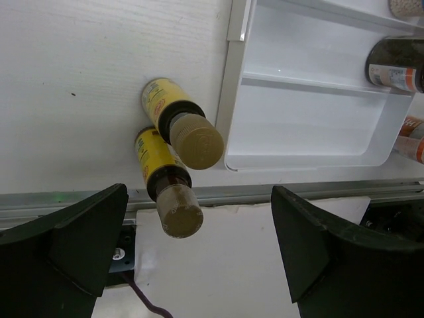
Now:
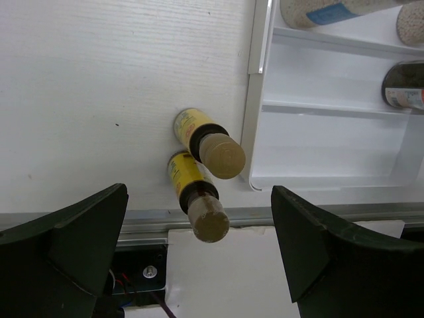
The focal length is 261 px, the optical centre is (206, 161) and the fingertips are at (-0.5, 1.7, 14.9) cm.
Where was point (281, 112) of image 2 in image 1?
[261, 86]
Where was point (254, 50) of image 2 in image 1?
[236, 12]
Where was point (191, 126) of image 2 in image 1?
[160, 101]
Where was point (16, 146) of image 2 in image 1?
out of view
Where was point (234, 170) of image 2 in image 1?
[210, 160]
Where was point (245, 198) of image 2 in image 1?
[218, 177]
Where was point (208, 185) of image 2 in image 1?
[180, 170]
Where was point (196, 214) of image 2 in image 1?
[166, 208]
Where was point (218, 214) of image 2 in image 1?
[191, 208]
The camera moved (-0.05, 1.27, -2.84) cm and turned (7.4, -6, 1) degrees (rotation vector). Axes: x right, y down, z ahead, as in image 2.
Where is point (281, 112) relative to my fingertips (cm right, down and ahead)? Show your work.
Match in image 1: (261, 86)
Lens distortion: small
Without the rotation = (261, 86) rotated by (-7.4, 6, -1) degrees = (287, 119)
Shift in y = 119 - 112 = 7 px, too small to triangulate
Depth by eye ≈ 33.7 cm
Right of the camera = (x - centre x) × depth / focal length = (281 - 206) × 33.7 / 261 = 9.7 cm
Down from the camera = (y - centre y) × depth / focal length = (112 - 161) × 33.7 / 261 = -6.3 cm
Offset = (right, down, depth) - fingertips = (9.7, -6.3, 33.7) - (-0.5, 1.7, 14.9) = (10.2, -8.0, 18.8) cm
Would closing now pinch that exact spot? no
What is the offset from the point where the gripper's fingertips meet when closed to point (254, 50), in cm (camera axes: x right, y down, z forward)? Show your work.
Match in image 1: (236, 12)
Lens distortion: small
Without the rotation = (236, 12) rotated by (-7.4, 6, -1) degrees = (259, 51)
Shift in x = 259 - 254 = 5 px, too small to triangulate
Depth by eye ≈ 29.4 cm
Right of the camera ≈ 5.4 cm
Down from the camera ≈ -12.7 cm
Offset = (right, down, depth) - fingertips = (5.4, -12.7, 29.4) - (-0.5, 1.7, 14.9) = (5.9, -14.4, 14.5) cm
Would closing now pinch that exact spot? no
